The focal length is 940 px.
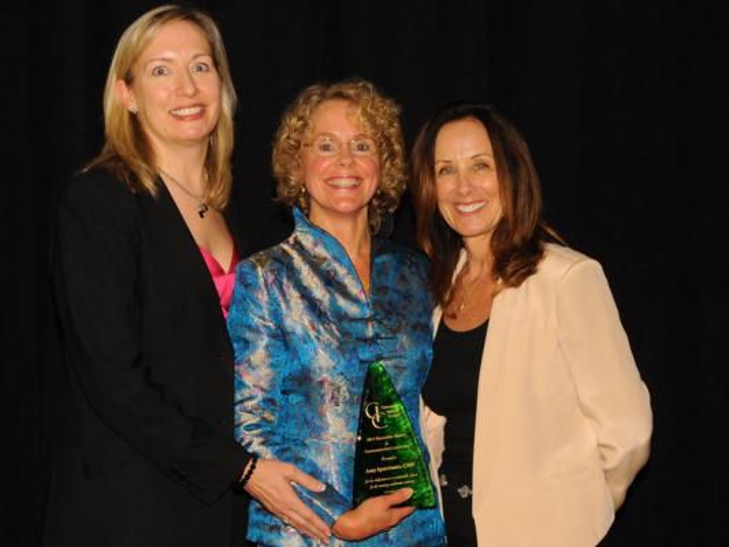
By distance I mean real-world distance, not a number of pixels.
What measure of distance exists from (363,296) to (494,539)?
1.84 ft

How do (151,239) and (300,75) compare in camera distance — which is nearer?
(151,239)

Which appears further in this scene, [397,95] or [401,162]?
[397,95]

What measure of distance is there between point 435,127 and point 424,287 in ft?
1.19

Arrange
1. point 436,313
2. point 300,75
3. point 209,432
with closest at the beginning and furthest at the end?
point 209,432 < point 436,313 < point 300,75

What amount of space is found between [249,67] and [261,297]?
1.08 metres

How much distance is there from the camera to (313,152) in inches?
80.1

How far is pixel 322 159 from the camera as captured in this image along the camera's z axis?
6.63ft

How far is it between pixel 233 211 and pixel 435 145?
526mm

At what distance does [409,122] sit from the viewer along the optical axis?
283 centimetres

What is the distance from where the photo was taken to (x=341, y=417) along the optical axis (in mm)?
1862

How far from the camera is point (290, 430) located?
1.86m

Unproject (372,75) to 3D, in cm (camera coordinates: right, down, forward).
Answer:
(2, -59, 282)

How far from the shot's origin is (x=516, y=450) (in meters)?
1.90

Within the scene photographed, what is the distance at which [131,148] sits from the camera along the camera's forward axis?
1992mm

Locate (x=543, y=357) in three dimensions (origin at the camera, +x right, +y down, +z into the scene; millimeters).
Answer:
(362, 170, 1905)

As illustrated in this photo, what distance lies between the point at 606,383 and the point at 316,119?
83 centimetres

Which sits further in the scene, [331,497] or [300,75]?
[300,75]

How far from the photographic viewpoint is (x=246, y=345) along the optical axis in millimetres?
1848

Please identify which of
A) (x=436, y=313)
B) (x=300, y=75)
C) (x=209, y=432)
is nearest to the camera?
(x=209, y=432)

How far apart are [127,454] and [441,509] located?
2.17ft

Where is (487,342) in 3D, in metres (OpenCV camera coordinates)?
(0.25, 0.14, 1.94)

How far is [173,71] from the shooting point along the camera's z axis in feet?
6.56
